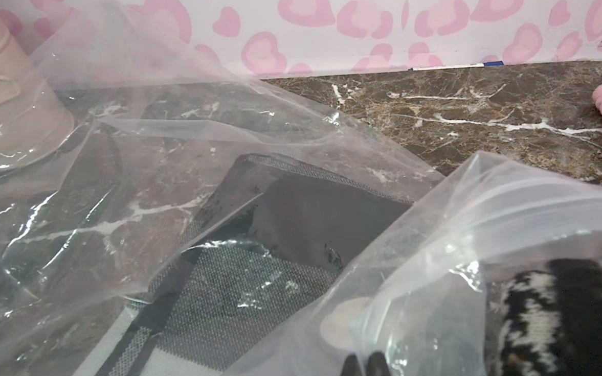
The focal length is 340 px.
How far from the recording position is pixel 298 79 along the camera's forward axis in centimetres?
45.1

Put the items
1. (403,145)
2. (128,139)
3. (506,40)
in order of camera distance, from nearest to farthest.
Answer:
1. (403,145)
2. (128,139)
3. (506,40)

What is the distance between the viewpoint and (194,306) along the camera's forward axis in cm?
27.6

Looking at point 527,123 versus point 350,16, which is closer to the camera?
point 527,123

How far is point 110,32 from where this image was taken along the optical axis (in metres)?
0.450

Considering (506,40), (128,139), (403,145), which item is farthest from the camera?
(506,40)

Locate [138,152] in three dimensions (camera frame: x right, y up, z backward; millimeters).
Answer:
(-162, 35, -393)

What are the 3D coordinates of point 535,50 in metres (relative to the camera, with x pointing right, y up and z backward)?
(0.353, 0.195, -0.456)

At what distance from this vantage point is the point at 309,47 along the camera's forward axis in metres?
0.462

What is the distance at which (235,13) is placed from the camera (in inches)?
17.03

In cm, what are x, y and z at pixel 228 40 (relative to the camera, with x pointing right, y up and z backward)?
(-8.7, 17.6, -45.6)

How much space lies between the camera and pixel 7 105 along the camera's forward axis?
358 mm

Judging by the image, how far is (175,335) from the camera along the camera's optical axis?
0.272 meters

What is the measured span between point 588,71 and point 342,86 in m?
0.354

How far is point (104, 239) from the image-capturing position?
334mm

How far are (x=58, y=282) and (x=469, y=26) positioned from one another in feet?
1.693

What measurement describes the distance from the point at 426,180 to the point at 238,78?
10.72 inches

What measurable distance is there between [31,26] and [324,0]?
0.332 m

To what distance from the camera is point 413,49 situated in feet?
1.507

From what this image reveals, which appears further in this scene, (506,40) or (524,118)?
(506,40)

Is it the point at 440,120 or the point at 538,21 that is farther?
the point at 538,21

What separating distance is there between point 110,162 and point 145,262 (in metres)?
0.127

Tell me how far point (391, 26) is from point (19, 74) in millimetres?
390
